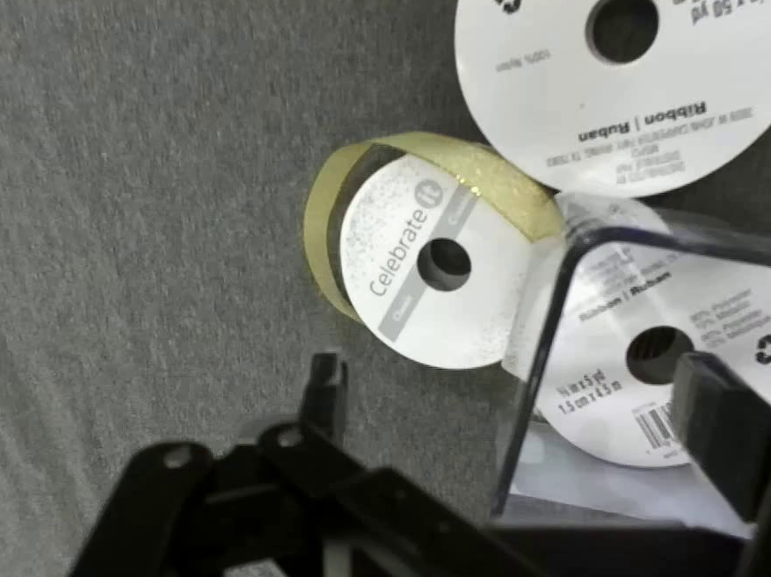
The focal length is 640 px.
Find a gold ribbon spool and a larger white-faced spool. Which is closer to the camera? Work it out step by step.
Gold ribbon spool: at (401, 228), depth: about 24.3 cm
Larger white-faced spool: at (533, 96), depth: about 20.8 cm
Depths: 20.8 < 24.3
Answer: larger white-faced spool
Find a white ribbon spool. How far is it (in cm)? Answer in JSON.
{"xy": [743, 308], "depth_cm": 19.6}
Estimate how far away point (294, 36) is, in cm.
25.6
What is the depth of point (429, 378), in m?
0.289
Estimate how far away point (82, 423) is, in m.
0.390
